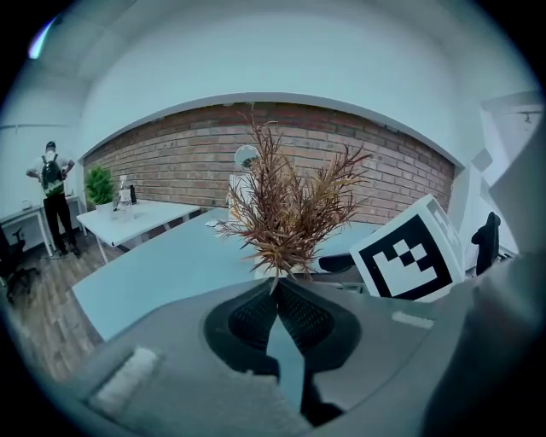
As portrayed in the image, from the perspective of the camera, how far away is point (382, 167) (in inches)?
25.66

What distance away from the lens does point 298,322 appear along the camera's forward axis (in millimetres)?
76

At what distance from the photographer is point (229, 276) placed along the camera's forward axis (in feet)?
0.84

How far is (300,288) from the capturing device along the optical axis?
82 mm

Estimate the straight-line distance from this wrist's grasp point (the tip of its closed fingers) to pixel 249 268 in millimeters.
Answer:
204

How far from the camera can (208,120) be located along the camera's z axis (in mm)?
659

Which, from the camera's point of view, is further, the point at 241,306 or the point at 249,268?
the point at 249,268

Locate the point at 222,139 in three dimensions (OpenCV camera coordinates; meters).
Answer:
(-0.317, -0.470, 0.690)

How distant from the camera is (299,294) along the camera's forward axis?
76 millimetres

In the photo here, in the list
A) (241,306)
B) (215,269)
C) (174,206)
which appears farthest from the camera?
(174,206)

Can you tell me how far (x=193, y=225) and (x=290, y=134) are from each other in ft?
2.25

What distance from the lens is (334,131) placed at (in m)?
0.63

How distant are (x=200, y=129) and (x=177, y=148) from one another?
0.22 meters

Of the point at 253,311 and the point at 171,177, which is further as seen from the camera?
the point at 171,177

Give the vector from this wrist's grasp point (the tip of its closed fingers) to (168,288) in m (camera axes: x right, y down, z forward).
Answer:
(-0.215, 0.088, 0.081)

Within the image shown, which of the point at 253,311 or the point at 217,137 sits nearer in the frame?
the point at 253,311

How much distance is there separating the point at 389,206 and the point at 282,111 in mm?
919

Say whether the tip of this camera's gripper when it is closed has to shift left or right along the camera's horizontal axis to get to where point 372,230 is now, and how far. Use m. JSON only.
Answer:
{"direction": "right", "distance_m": 0.533}

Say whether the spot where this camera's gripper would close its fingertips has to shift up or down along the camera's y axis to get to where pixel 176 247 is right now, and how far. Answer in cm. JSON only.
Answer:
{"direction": "down", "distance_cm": 3.9}

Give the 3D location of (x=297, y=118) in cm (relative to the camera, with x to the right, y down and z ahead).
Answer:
(13.4, -56.4, 63.0)

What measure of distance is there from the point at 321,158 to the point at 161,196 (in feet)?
3.86

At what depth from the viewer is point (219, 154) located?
0.71 metres

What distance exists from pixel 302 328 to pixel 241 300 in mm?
49

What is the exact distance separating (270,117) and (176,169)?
2.369 feet

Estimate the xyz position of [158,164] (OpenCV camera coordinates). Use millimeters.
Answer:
(-890, -399, 751)

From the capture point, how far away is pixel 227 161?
72.6 centimetres

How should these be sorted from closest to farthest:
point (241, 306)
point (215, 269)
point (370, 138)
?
1. point (241, 306)
2. point (215, 269)
3. point (370, 138)
